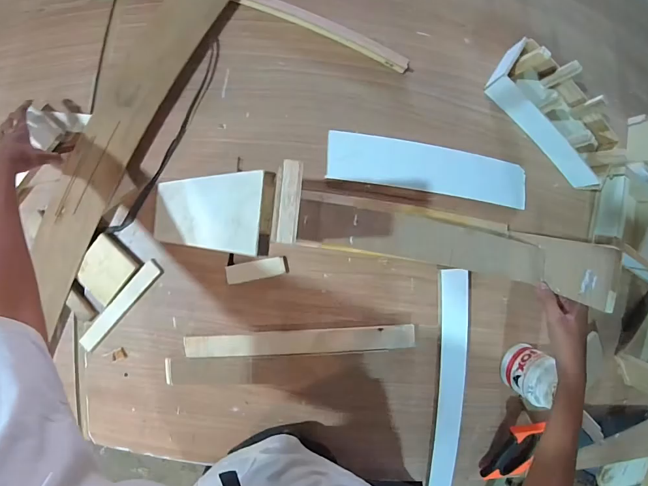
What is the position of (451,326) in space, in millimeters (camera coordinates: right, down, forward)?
(207, 126, 611)

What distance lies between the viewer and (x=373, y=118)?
605mm

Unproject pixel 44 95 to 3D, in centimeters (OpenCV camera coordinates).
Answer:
(-47.9, -28.8, 55.9)

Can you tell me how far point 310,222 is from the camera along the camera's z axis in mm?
494

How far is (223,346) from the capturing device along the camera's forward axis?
585mm

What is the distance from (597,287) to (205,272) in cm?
54.3

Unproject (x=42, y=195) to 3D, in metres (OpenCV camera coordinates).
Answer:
(-0.452, -0.094, 0.540)

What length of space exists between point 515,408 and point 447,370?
0.19 metres

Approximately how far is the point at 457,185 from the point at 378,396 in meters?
0.36

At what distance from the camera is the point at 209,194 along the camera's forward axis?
1.477 feet

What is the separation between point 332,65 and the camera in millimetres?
600

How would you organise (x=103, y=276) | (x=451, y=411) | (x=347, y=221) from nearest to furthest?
(x=347, y=221)
(x=103, y=276)
(x=451, y=411)

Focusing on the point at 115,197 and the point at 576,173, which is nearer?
the point at 115,197

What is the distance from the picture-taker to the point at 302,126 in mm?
596

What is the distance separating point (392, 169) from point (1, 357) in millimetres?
555

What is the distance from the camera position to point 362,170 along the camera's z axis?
0.60m

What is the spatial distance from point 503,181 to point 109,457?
1.73 meters

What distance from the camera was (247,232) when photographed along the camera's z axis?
0.41 meters

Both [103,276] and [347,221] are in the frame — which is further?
[103,276]

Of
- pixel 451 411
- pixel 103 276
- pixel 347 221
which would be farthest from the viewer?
pixel 451 411

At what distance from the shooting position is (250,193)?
39.6 centimetres

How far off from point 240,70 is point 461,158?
0.37 m
